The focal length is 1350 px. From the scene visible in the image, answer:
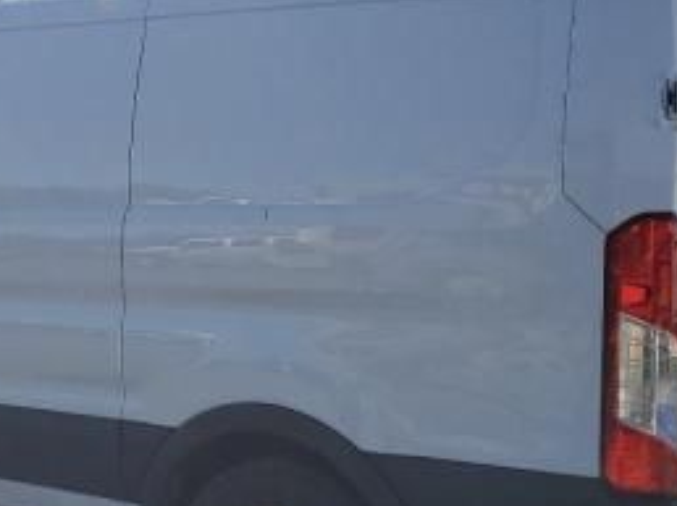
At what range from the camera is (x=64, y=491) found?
451 cm

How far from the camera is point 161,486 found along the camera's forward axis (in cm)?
420

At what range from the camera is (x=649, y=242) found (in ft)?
11.0

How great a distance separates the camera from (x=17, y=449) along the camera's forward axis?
4.59 metres

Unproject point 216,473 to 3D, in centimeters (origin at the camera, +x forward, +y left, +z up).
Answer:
(417, 38, -69)

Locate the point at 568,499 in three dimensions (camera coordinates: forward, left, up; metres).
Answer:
(3.47, -0.58, -0.63)

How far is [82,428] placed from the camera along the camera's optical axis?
4.41m

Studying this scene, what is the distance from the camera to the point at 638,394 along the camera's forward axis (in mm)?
3379

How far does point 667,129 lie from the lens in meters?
3.39

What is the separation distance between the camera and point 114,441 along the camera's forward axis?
14.2ft

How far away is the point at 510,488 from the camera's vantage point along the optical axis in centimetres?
356
